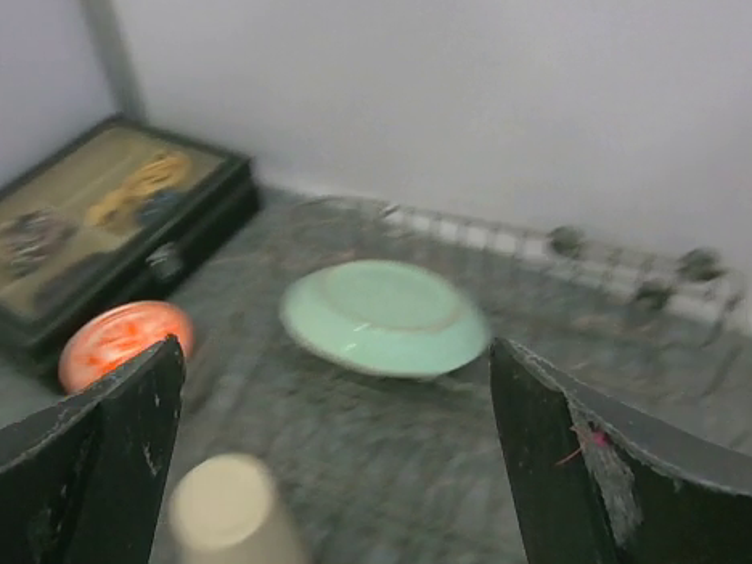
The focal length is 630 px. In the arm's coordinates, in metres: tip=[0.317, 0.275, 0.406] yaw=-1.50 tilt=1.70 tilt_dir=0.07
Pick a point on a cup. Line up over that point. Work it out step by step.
Cup: pixel (235, 531)
Spot straight below the gripper: below the picture
Error right in the picture ≈ -0.073 m
Error up in the picture ≈ 0.073 m
Picture right, in the arm's axes = (cos(yaw), sin(yaw)) = (cos(-1.50), sin(-1.50)) = (0.071, -0.997)
Picture up, in the arm's axes = (-sin(yaw), cos(yaw)) = (0.997, 0.071)
Move = error right * picture right + error up * picture up = -0.073 * (0.071, -0.997) + 0.073 * (0.997, 0.071) = (0.068, 0.078) m
New position = tip + move = (0.317, 0.275) + (0.068, 0.078) = (0.385, 0.353) m
Length of the move = sqrt(0.068^2 + 0.078^2) = 0.103 m
Lined up before the move (within 0.02 m)? 0.103 >= 0.02, so no
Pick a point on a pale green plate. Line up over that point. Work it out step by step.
Pale green plate: pixel (384, 318)
Spot straight below the gripper: below the picture
Error right in the picture ≈ 0.027 m
Error up in the picture ≈ 0.297 m
Picture right, in the arm's axes = (cos(yaw), sin(yaw)) = (cos(-1.50), sin(-1.50)) = (0.071, -0.997)
Picture up, in the arm's axes = (-sin(yaw), cos(yaw)) = (0.997, 0.071)
Move = error right * picture right + error up * picture up = 0.027 * (0.071, -0.997) + 0.297 * (0.997, 0.071) = (0.298, -0.006) m
New position = tip + move = (0.317, 0.275) + (0.298, -0.006) = (0.615, 0.269) m
Length of the move = sqrt(0.298^2 + (-0.006)^2) = 0.298 m
Lined up before the move (within 0.02 m)? 0.298 >= 0.02, so no
